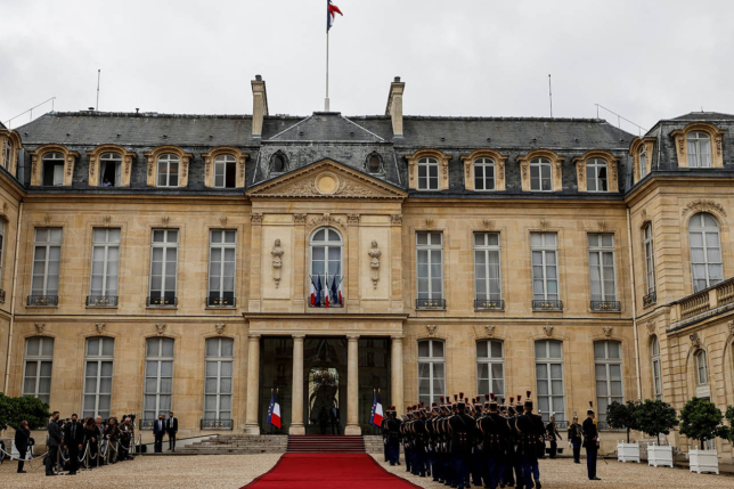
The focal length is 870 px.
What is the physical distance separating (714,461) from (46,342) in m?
21.3

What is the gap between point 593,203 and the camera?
3121 centimetres

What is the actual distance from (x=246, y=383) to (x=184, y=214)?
640 centimetres

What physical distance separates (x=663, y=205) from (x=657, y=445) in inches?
312

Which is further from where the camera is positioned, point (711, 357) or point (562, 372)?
point (562, 372)

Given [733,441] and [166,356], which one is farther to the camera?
[166,356]

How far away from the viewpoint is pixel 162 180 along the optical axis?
31.1 m

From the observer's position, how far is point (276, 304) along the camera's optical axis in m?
29.6

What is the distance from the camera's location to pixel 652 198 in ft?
94.6

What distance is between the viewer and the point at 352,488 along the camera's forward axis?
44.8 feet

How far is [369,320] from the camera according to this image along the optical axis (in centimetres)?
2932

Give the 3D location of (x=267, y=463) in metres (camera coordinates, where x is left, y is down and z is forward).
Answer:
(2.49, 5.46, 21.60)

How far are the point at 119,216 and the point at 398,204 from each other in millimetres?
9855

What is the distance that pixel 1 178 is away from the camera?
2785cm

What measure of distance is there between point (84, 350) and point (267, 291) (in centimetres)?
661

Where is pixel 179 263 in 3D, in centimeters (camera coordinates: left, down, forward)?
(658, 68, 3042)

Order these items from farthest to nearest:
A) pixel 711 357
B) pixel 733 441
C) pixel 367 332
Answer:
pixel 367 332 > pixel 711 357 > pixel 733 441

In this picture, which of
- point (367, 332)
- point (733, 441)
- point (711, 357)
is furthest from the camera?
point (367, 332)

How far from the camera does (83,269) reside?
30.1m

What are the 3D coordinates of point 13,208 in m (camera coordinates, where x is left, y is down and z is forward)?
(12.15, -1.26, 29.60)

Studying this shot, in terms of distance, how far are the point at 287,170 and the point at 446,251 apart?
6.30m

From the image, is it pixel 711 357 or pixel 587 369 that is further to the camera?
pixel 587 369

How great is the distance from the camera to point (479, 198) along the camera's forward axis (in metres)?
31.1
